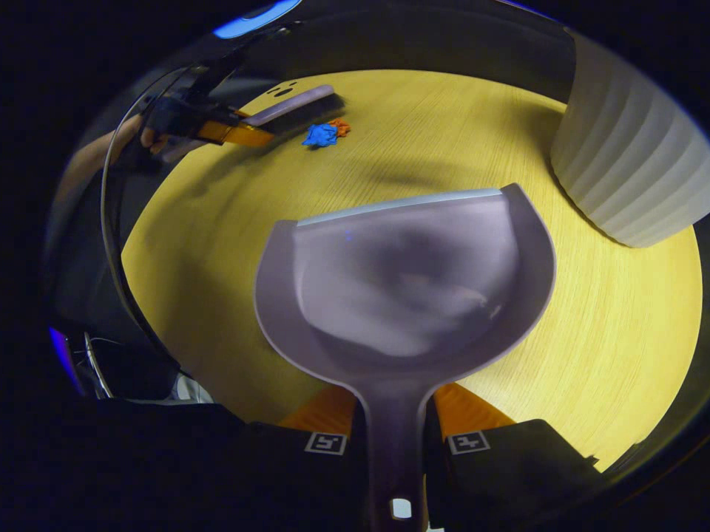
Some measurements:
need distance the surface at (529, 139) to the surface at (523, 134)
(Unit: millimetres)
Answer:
13 mm
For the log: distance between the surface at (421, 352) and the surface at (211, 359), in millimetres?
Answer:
225 mm
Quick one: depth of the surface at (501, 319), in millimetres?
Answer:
123 mm
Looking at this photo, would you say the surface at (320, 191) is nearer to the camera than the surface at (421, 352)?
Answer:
nope
